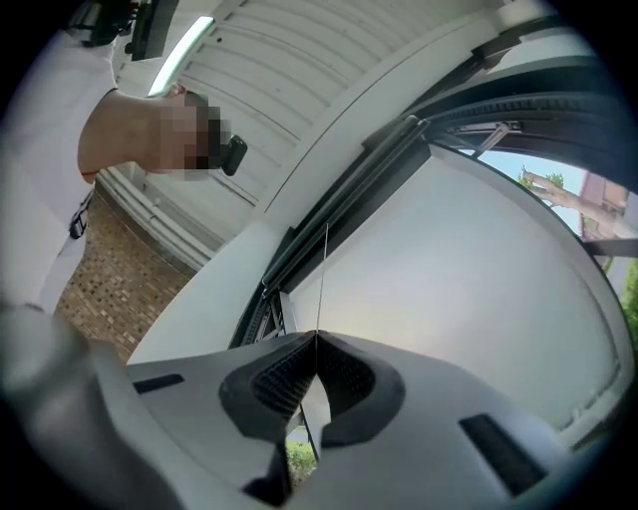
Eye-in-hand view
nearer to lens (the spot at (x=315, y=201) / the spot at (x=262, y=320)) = spot at (x=262, y=320)
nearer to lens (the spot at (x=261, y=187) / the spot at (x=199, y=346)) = spot at (x=199, y=346)
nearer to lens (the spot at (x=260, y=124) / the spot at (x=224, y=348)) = spot at (x=224, y=348)
